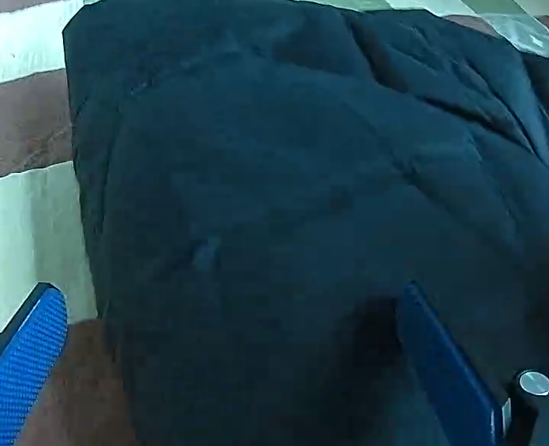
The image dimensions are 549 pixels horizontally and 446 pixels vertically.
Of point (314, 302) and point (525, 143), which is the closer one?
point (314, 302)

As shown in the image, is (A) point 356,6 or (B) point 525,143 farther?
(A) point 356,6

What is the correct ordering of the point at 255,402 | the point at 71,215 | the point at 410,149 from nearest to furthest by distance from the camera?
the point at 255,402 < the point at 410,149 < the point at 71,215

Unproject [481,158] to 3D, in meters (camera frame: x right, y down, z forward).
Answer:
(0.076, -0.022, 0.159)

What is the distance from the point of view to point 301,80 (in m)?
0.175

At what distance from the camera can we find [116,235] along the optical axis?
6.25 inches

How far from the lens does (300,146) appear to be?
0.156m

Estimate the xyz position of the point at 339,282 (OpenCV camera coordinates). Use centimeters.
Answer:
(1.8, 1.7, 12.9)

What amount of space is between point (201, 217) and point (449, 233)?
79 mm

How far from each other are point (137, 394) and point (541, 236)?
0.473ft

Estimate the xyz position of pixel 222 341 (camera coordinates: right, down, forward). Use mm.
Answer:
(-14, 33, 128)

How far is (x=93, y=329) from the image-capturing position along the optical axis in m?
0.212

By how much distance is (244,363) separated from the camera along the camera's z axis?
124 mm

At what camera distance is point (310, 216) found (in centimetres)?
14.0

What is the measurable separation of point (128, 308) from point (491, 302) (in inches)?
4.58

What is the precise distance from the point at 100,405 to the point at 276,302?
4.44 inches

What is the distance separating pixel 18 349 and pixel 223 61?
5.73 inches

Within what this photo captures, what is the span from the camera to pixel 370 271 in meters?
0.132

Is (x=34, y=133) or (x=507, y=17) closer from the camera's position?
(x=34, y=133)

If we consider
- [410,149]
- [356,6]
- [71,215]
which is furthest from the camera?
[356,6]

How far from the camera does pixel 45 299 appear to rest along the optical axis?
100 mm

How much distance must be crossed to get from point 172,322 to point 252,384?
0.103 ft

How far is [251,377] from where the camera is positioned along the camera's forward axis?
121mm
